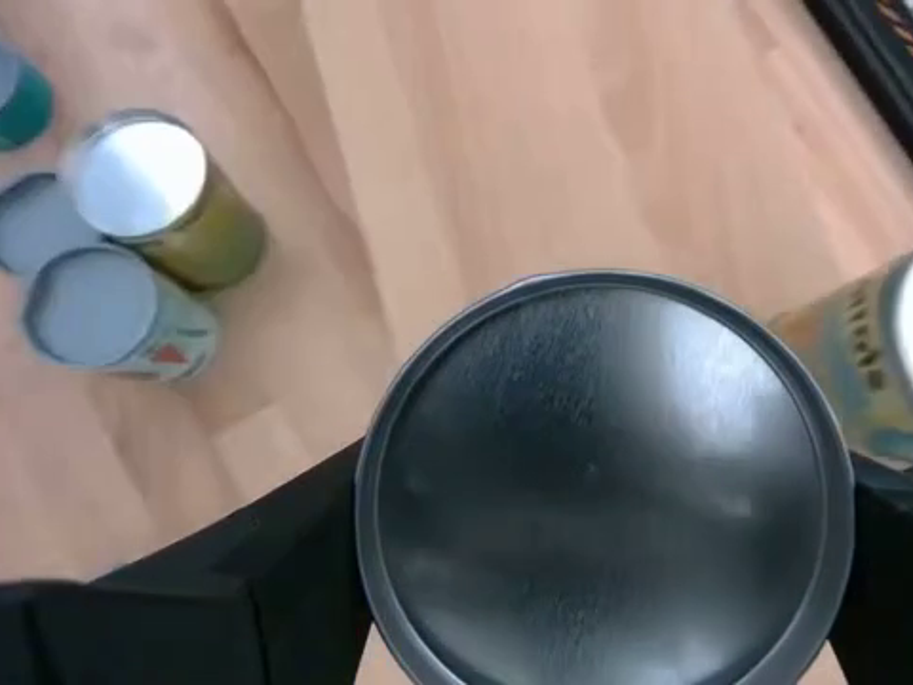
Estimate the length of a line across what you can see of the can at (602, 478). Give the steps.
Real size ~ 6.6 cm
Edges: (358, 478), (853, 478)
Size in pixels = 853 - 358 = 495 px
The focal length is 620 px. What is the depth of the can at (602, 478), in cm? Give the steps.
Distance from the camera = focal length * real size / size in pixels = 620 * 6.6 / 495 = 8.3 cm
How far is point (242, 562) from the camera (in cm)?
6.2
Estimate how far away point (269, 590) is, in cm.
6.2
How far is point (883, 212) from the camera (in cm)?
44.8
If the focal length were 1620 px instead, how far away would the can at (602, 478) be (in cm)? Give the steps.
Distance from the camera = focal length * real size / size in pixels = 1620 * 6.6 / 495 = 21.6 cm
